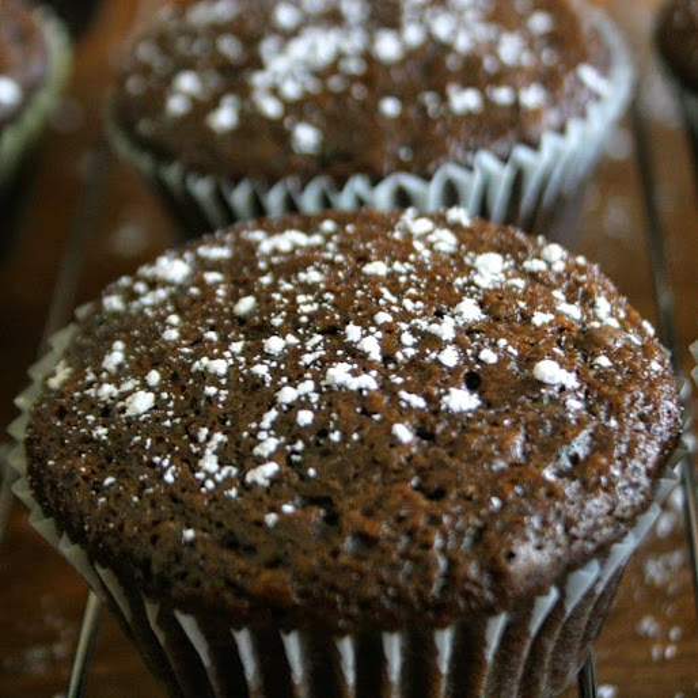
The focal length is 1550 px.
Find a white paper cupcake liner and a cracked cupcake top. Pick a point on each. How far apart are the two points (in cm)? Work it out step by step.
White paper cupcake liner: at (352, 659), depth ≈ 15.3 cm
Cracked cupcake top: at (353, 421), depth ≈ 15.7 cm
Difference across the image ≈ 2.3 cm
Depth difference = 15.7 - 15.3 = 0.4 cm
Distance = √(difference across the image² + depth difference²) = √(2.3² + 0.4²) = 2.3 cm
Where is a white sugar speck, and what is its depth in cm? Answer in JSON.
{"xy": [554, 374], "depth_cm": 15.9}
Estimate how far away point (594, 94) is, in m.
0.216
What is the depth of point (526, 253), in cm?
17.8
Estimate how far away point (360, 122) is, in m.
0.208
